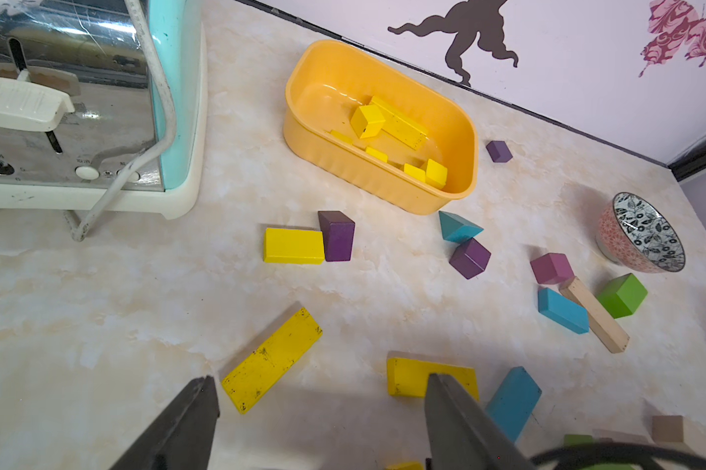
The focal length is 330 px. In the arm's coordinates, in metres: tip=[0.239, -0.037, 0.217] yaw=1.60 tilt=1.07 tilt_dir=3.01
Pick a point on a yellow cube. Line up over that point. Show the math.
Yellow cube: pixel (260, 370)
Spot straight below the gripper: (243, 424)
Offset right in the image ≈ 0.008 m
Offset up in the image ≈ 0.035 m
Image right, in the arm's axes = (cos(yaw), sin(yaw)) = (cos(1.60), sin(1.60)) = (-0.029, 1.000)
Image up, in the arm's axes = (-sin(yaw), cos(yaw)) = (-1.000, -0.029)
Move = offset right × image right + offset up × image up = 0.008 × (-0.029, 1.000) + 0.035 × (-1.000, -0.029) = (-0.035, 0.007) m
New position = tip + move = (0.239, -0.037) + (-0.035, 0.007) = (0.204, -0.030) m
Distance to move = √((-0.035)² + 0.007²) = 0.036 m
Lined up already (within 0.02 m)? 0.036 ≥ 0.02, so no
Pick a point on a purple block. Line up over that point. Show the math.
Purple block: pixel (336, 224)
Spot straight below the gripper: (243, 424)
Offset right in the image ≈ 0.072 m
Offset up in the image ≈ 0.166 m
Image right, in the arm's axes = (cos(yaw), sin(yaw)) = (cos(1.60), sin(1.60)) = (-0.029, 1.000)
Image up, in the arm's axes = (-sin(yaw), cos(yaw)) = (-1.000, -0.029)
Move = offset right × image right + offset up × image up = 0.072 × (-0.029, 1.000) + 0.166 × (-1.000, -0.029) = (-0.168, 0.067) m
New position = tip + move = (0.239, -0.037) + (-0.168, 0.067) = (0.071, 0.030) m
Distance to move = √((-0.168)² + 0.067²) = 0.181 m
Lined up already (within 0.02 m)? 0.181 ≥ 0.02, so no
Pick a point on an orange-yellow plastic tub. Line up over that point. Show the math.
Orange-yellow plastic tub: pixel (336, 79)
Spot straight below the gripper: (243, 424)
Offset right in the image ≈ 0.078 m
Offset up in the image ≈ 0.389 m
Image right, in the arm's axes = (cos(yaw), sin(yaw)) = (cos(1.60), sin(1.60)) = (-0.029, 1.000)
Image up, in the arm's axes = (-sin(yaw), cos(yaw)) = (-1.000, -0.029)
Move = offset right × image right + offset up × image up = 0.078 × (-0.029, 1.000) + 0.389 × (-1.000, -0.029) = (-0.391, 0.067) m
New position = tip + move = (0.239, -0.037) + (-0.391, 0.067) = (-0.152, 0.030) m
Distance to move = √((-0.391)² + 0.067²) = 0.397 m
Lined up already (within 0.02 m)? 0.397 ≥ 0.02, so no
